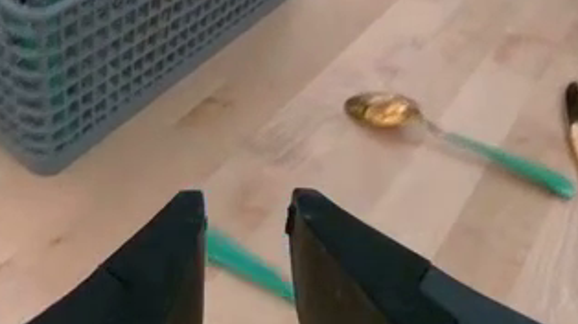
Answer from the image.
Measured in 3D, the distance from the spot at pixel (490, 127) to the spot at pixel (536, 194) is 6.2 centimetres.
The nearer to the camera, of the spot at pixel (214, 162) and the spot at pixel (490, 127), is the spot at pixel (214, 162).
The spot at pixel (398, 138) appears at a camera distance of 45.0 centimetres.
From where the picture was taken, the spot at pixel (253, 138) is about 41.7 centimetres away.
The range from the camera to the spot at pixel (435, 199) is 42.0 centimetres.
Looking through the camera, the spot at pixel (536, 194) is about 44.5 centimetres away.
